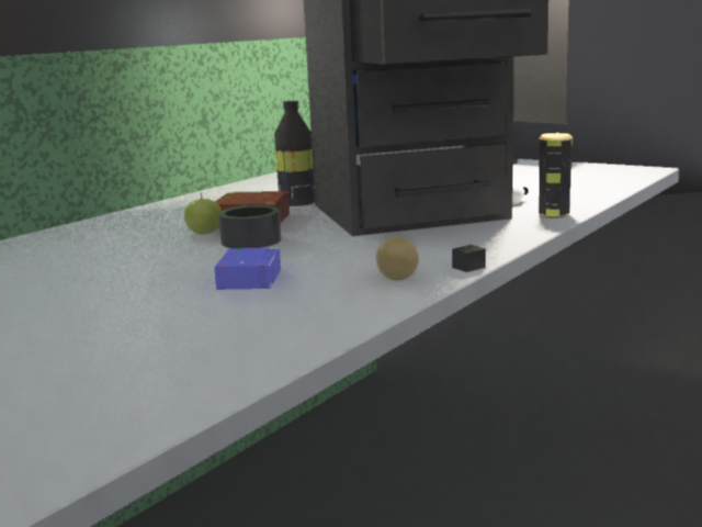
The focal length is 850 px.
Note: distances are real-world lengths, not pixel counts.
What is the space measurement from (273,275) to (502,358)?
1483mm

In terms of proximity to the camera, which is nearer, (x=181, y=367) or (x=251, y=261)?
(x=181, y=367)

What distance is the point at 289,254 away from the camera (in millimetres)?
1262

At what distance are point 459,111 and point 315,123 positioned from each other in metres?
0.296

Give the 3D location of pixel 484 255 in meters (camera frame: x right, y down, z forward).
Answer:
(0.179, -0.011, 1.140)

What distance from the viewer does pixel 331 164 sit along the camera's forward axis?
56.16 inches

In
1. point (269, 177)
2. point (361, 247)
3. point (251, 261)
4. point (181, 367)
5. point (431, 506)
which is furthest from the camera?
point (269, 177)

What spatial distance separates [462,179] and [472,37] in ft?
0.859

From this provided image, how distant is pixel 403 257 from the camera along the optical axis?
3.533ft

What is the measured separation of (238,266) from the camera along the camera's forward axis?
1094mm

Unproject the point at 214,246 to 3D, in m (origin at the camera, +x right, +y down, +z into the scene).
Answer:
(-0.214, -0.027, 1.327)

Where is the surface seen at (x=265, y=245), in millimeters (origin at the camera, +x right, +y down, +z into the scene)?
(-131, -28, 1308)

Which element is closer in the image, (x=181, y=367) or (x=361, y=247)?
(x=181, y=367)

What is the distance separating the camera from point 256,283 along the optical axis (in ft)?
3.603

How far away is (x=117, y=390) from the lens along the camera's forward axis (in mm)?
808

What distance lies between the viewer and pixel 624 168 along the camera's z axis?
1.821 meters

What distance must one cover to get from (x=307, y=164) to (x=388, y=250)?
1.788 ft

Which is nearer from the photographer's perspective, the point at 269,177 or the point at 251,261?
the point at 251,261

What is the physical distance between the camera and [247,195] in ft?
4.877

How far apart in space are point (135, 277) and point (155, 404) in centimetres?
43.8

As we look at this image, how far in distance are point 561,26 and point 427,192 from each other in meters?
0.637

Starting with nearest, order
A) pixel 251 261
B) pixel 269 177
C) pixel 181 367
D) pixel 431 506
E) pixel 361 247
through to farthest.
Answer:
1. pixel 181 367
2. pixel 251 261
3. pixel 361 247
4. pixel 431 506
5. pixel 269 177

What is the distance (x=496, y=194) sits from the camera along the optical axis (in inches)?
54.47
